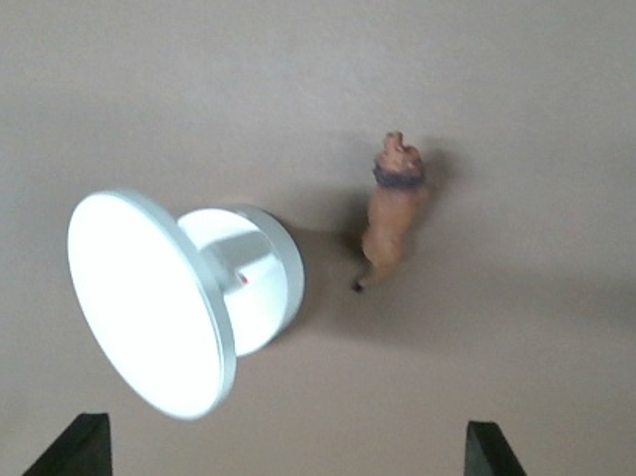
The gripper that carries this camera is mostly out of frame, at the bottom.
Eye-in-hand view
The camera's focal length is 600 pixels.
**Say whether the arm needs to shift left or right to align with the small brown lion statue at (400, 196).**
right

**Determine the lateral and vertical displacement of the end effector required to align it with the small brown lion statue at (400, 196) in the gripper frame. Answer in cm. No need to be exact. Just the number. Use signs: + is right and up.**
(6, 6)

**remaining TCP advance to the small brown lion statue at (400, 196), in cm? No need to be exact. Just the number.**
23

